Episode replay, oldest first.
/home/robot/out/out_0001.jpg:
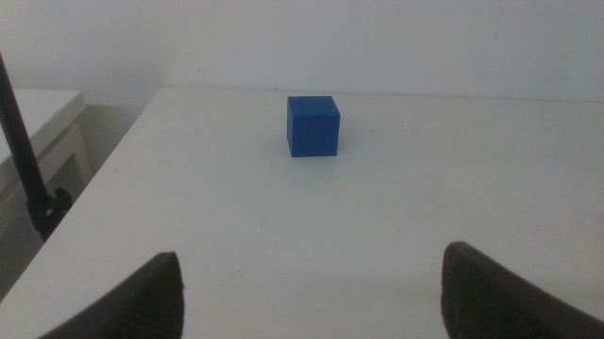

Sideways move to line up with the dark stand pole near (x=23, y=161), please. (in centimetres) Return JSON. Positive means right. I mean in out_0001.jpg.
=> {"right_cm": -28.6}
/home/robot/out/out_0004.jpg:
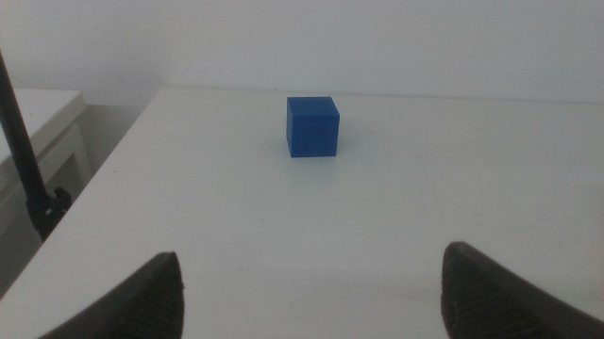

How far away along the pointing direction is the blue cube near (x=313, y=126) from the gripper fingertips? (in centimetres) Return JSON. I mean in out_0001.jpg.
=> {"result_cm": 33.6}
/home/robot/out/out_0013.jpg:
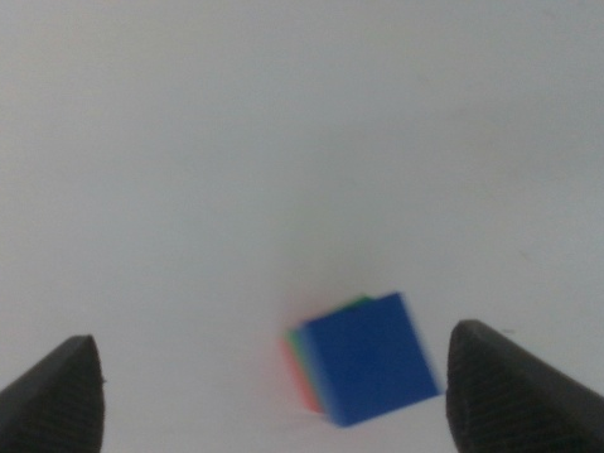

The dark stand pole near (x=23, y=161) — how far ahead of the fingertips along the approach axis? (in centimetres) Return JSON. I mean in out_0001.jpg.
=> {"result_cm": 30.9}
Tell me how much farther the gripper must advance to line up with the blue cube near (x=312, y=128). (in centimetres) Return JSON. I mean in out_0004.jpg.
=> {"result_cm": 33.8}
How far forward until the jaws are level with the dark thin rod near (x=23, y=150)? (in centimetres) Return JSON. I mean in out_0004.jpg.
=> {"result_cm": 31.2}
